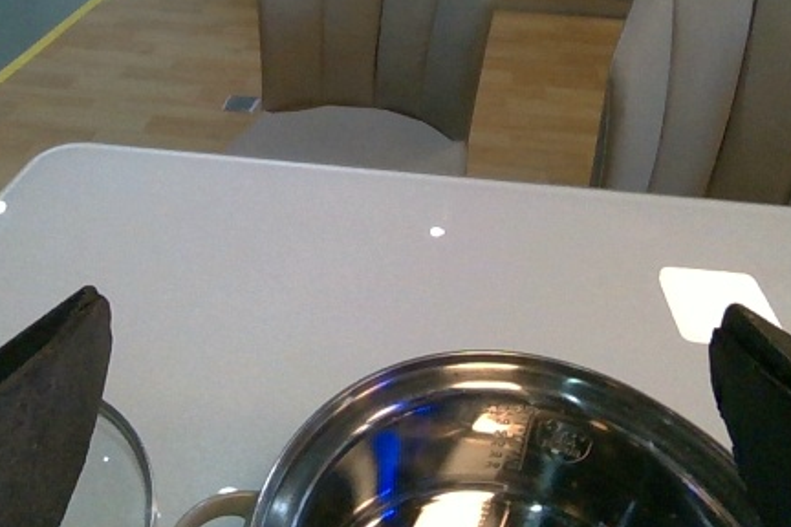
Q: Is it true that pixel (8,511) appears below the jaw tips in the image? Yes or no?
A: Yes.
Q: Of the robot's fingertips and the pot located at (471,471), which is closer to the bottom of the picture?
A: The pot located at (471,471).
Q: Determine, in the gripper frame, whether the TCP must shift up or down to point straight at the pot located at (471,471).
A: Down.
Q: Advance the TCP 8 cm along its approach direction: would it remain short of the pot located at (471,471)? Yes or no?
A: Yes.
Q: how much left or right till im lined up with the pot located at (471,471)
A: 0.060 m right.
